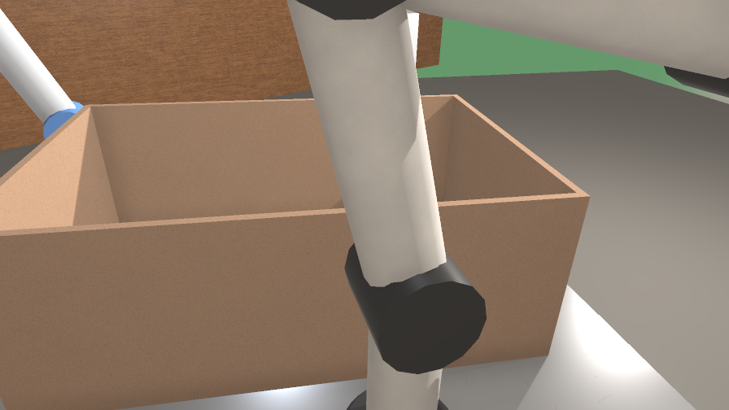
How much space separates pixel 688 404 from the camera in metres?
0.536

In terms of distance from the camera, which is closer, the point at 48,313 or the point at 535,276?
the point at 48,313

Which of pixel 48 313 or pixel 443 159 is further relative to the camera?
pixel 443 159

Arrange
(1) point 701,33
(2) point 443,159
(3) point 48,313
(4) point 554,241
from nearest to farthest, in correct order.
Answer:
(1) point 701,33 → (3) point 48,313 → (4) point 554,241 → (2) point 443,159

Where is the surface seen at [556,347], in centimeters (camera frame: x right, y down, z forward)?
(24.3, 18.0, 61.0)

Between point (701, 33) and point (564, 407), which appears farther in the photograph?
point (564, 407)

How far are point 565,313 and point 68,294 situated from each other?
1.956 feet

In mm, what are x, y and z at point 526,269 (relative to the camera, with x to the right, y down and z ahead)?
(176, 70, 527)

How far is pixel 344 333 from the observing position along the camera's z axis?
0.523 meters

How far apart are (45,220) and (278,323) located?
31.9 cm

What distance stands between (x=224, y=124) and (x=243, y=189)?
12.0 centimetres

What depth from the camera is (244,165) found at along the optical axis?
82.6 cm

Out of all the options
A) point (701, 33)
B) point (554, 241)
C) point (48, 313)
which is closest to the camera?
point (701, 33)

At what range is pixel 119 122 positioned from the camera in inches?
29.80

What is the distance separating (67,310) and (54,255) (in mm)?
61

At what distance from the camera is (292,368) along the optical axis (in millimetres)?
533

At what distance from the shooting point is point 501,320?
0.555m

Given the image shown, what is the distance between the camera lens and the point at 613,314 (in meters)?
1.935

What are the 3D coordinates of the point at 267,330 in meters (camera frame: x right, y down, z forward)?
(-0.101, 0.131, 0.503)

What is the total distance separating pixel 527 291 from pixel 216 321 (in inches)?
13.24

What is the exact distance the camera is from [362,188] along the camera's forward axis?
1.003 feet

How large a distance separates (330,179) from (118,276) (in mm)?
468

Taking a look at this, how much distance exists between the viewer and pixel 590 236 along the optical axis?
2472 mm
